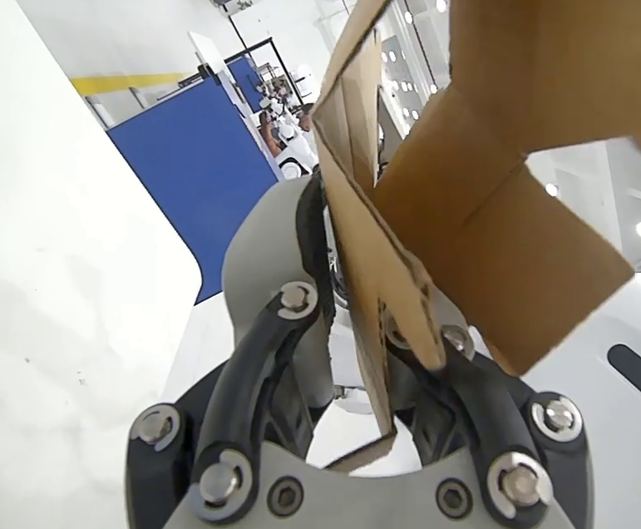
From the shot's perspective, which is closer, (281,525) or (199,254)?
(281,525)

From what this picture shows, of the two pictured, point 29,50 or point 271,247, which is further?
point 29,50

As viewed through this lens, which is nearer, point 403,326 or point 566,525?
point 566,525

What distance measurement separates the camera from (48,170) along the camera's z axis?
472 millimetres

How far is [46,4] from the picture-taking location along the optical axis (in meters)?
2.173

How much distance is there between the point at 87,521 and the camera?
12.96 inches

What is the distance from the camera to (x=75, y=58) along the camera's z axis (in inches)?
87.86

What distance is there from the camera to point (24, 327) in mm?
358

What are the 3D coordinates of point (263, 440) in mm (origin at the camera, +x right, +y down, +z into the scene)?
(-10, 31, 75)

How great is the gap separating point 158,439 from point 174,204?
1271 mm

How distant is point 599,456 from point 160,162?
1.227 m

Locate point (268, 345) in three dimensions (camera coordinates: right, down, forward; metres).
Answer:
(-0.010, 0.017, 0.086)

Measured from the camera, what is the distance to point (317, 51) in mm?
6067

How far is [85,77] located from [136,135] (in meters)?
1.500

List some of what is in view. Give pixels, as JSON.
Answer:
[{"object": "cardboard", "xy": [565, 21]}]

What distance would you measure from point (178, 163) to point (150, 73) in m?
2.653

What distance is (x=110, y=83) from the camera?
8.326 ft

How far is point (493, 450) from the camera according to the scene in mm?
65
